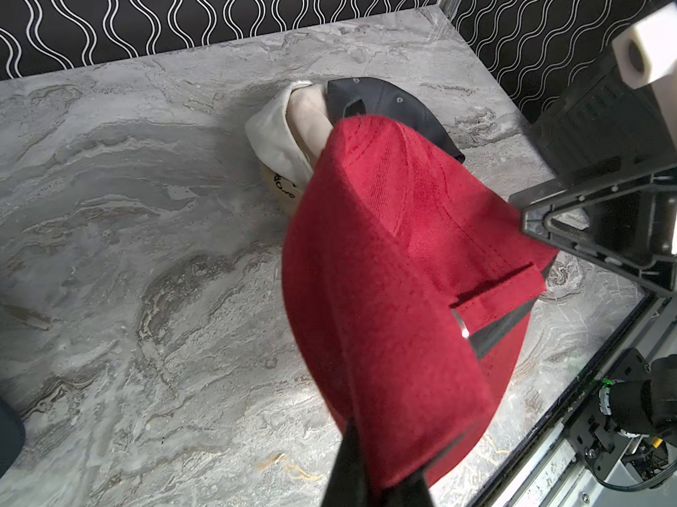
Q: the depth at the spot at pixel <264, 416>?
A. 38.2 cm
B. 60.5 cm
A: A
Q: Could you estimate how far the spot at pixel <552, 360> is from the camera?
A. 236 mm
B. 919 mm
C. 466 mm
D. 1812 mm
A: C
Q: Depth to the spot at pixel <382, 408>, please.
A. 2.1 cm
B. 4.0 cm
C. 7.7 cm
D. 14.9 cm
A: C
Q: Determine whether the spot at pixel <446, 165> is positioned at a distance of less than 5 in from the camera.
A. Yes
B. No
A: B
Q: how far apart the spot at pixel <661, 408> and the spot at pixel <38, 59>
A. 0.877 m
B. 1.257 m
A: A
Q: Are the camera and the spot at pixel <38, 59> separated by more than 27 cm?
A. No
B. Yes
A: B
